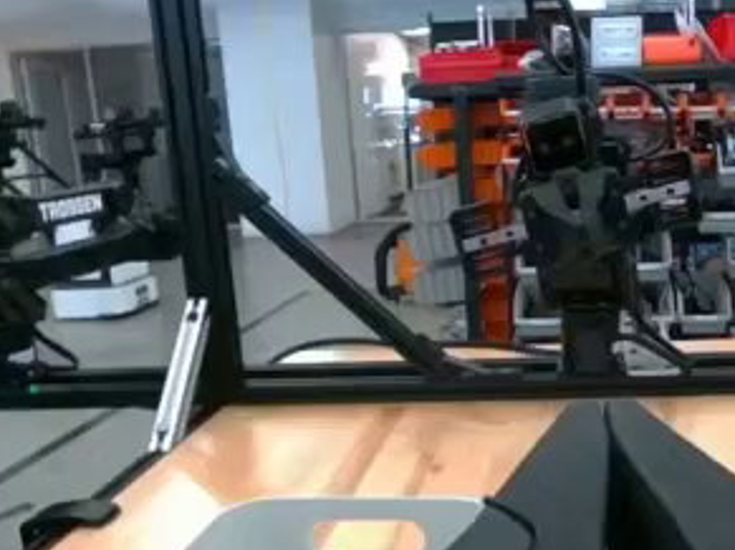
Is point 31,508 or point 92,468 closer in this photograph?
point 31,508

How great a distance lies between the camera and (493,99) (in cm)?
273.1

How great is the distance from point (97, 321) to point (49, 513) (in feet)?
12.529

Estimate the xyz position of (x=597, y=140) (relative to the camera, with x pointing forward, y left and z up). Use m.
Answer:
(0.609, -0.177, 0.104)

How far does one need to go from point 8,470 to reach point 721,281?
260.6cm

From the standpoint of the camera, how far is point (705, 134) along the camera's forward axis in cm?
226.9

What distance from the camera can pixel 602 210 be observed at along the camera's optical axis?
0.576m

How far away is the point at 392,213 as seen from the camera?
17.779 feet

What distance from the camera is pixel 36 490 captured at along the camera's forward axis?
301.8 centimetres

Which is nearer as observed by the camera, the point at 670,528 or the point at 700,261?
the point at 670,528

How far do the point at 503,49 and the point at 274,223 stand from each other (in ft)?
7.209

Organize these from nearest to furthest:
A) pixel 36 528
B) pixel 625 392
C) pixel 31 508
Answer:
1. pixel 36 528
2. pixel 625 392
3. pixel 31 508

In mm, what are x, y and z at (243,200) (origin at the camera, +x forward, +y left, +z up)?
(810, 112, 70)

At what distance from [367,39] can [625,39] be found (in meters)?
3.169

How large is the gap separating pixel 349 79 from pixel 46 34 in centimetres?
175.4

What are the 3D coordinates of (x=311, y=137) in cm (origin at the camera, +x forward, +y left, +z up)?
(520.7, 31.4, 84.7)

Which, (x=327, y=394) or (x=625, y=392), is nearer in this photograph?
(x=625, y=392)

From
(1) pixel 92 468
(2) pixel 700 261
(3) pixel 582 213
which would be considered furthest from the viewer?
(1) pixel 92 468

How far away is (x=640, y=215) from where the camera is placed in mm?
588

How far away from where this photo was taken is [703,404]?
702mm

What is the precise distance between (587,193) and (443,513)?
276 mm

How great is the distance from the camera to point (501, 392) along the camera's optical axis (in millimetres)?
780

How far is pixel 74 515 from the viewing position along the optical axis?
24.46 inches
